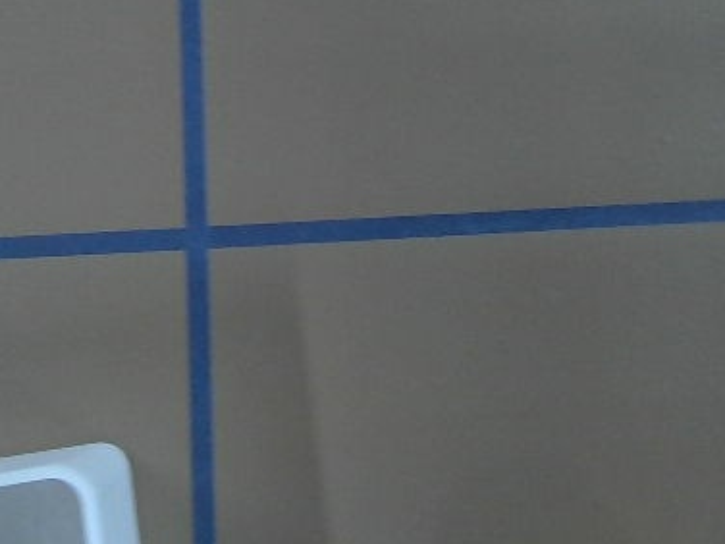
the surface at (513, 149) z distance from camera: 401 millimetres
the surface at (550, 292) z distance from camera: 401 millimetres
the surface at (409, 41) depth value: 398 millimetres
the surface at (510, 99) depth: 401 millimetres
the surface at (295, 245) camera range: 392 millimetres
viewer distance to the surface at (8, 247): 381 millimetres
